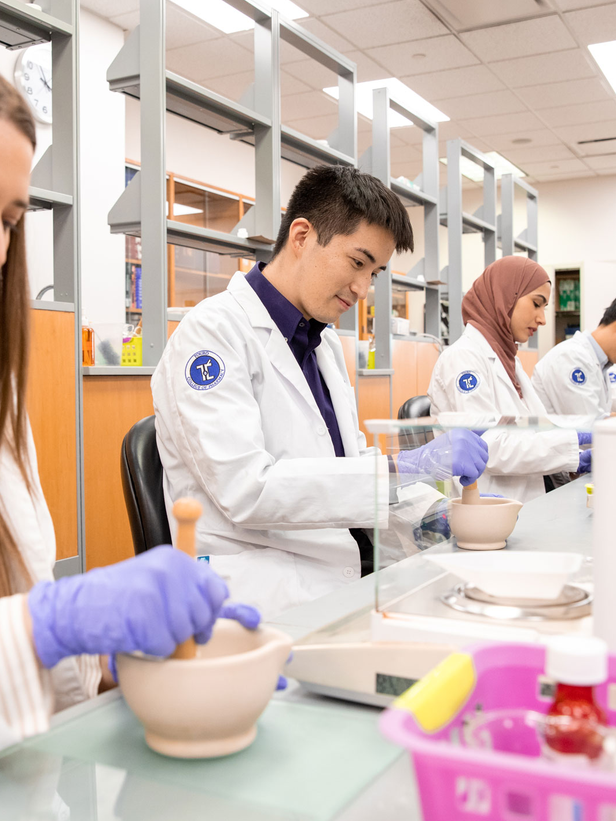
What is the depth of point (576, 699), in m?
0.489
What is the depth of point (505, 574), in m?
0.822
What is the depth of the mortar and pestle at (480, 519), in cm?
130.0
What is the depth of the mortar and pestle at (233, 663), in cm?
63.2
